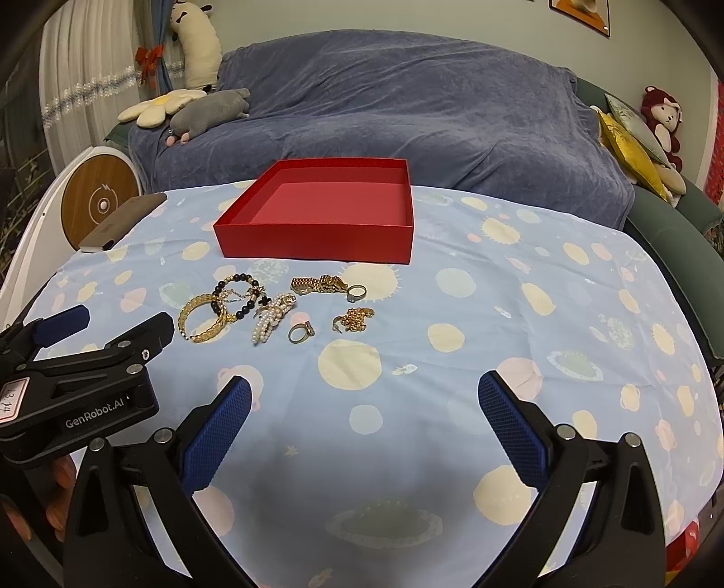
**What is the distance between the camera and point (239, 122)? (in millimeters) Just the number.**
1014

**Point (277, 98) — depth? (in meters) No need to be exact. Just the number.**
1.12

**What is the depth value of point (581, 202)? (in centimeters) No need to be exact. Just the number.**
75

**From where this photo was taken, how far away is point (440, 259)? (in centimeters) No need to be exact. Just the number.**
33

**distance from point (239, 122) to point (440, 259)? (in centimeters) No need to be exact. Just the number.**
121

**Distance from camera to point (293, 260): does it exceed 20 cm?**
Yes.

